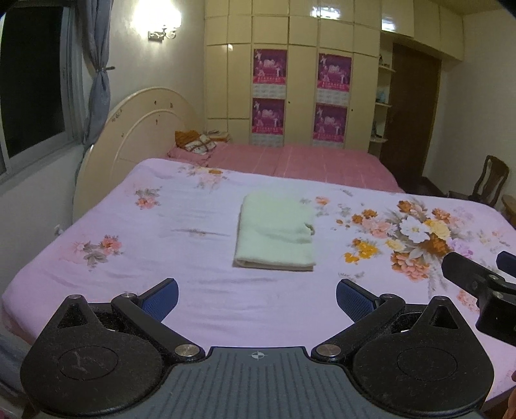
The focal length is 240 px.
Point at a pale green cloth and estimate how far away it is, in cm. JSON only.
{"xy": [276, 230], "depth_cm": 65.7}
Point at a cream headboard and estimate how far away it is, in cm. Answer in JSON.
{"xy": [141, 128], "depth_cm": 147.0}
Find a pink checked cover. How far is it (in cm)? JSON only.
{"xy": [306, 160], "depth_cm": 191.5}
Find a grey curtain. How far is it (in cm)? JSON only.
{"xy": [96, 80], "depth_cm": 95.7}
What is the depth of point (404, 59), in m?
2.28
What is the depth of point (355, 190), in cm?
89.9
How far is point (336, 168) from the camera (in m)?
1.82
